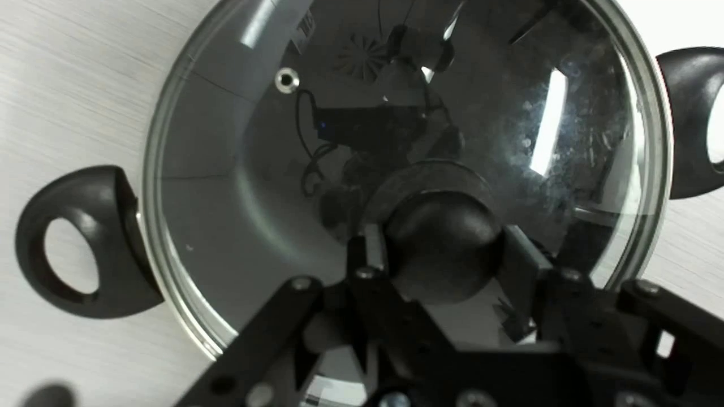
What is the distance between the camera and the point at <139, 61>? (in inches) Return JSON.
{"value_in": 11.1}
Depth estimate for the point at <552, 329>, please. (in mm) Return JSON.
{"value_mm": 112}
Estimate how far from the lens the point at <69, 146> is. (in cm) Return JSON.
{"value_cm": 29.6}
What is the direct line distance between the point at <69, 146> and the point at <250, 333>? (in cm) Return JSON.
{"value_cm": 27.9}
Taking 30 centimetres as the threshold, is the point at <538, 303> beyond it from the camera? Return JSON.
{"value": false}
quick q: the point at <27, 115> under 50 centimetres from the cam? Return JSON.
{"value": true}
